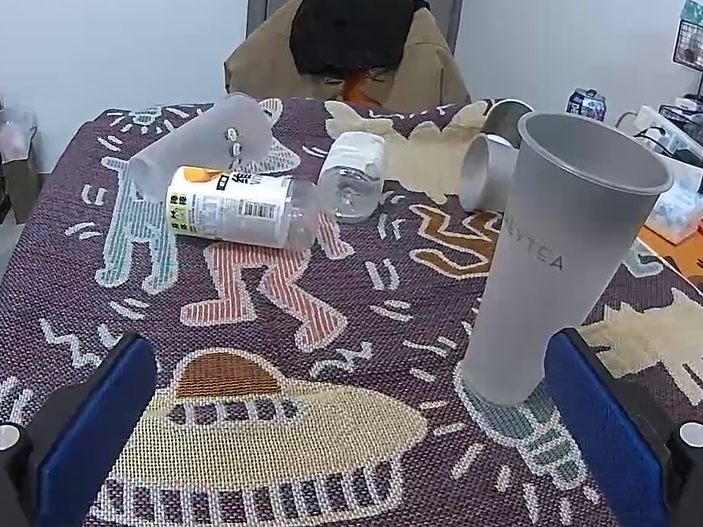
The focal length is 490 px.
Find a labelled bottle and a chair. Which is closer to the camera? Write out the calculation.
Labelled bottle: pixel (239, 206), depth ≈ 39.9 cm
Chair: pixel (349, 49), depth ≈ 112.7 cm
Depths: 39.9 < 112.7
Closer: labelled bottle
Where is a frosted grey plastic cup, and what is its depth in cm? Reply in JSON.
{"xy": [554, 261], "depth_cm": 22.4}
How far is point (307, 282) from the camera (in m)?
0.40
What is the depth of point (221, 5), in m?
1.69
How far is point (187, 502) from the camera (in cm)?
21.4
